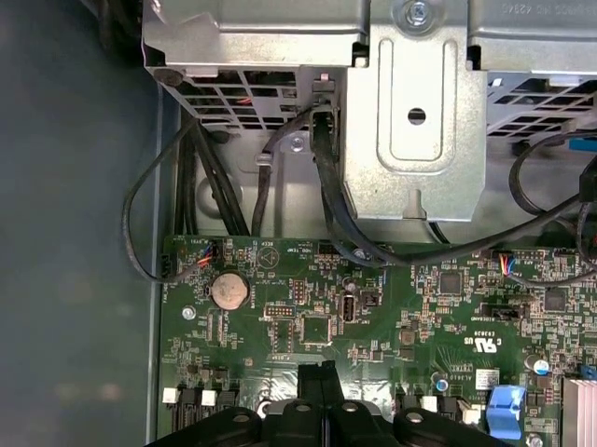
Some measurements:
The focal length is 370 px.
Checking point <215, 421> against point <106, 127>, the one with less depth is point <215, 421>.
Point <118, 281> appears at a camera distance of 17 cm.
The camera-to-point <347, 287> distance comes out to 20 cm.
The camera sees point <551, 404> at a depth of 20 cm.
